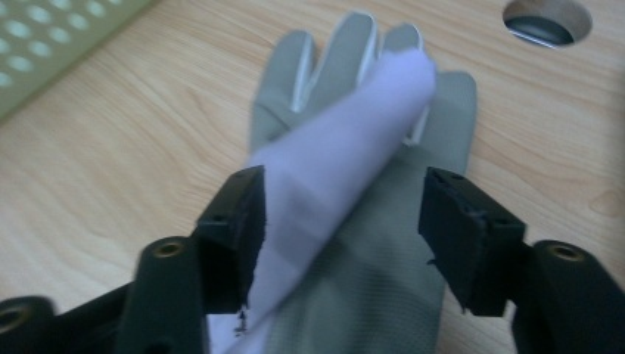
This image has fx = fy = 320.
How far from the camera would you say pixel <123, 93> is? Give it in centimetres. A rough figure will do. approx. 21 centimetres
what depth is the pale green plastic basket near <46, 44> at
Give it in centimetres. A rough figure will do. approx. 21 centimetres
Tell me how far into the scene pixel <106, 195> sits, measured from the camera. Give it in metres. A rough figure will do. approx. 0.18 metres
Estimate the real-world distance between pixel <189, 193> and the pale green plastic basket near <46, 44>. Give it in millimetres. approx. 146 millimetres
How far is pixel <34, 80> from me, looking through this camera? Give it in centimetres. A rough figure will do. approx. 21 centimetres
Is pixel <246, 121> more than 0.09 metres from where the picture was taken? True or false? true
